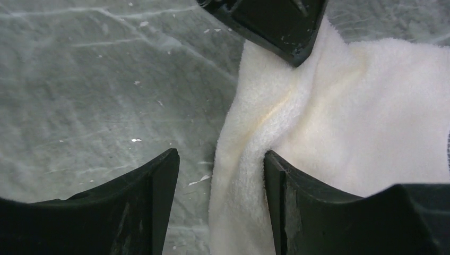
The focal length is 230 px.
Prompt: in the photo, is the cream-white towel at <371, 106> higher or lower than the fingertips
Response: higher

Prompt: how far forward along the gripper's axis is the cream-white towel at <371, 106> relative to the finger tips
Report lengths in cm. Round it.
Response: 3cm

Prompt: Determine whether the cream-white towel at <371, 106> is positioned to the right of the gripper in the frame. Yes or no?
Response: yes

